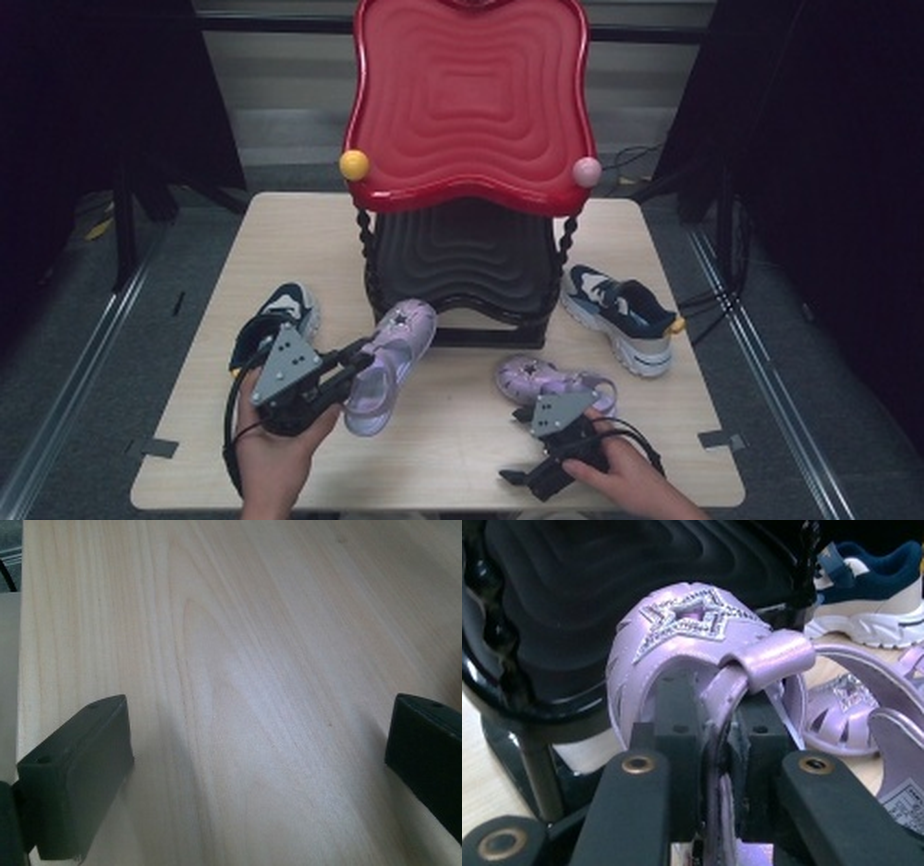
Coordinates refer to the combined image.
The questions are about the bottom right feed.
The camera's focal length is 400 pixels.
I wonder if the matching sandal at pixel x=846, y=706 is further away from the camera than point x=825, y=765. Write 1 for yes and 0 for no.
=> 1
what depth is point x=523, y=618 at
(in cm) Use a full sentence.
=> Relative to the camera, point x=523, y=618 sits at a depth of 23.9 cm.
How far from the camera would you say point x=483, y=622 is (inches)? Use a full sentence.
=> Point x=483, y=622 sits 6.7 in from the camera.
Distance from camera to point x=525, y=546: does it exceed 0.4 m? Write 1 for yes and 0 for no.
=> 0
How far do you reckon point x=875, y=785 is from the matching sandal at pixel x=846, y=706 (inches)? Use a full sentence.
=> The direct distance between point x=875, y=785 and the matching sandal at pixel x=846, y=706 works out to 2.4 in.
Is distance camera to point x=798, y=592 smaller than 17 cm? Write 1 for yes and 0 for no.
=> 0
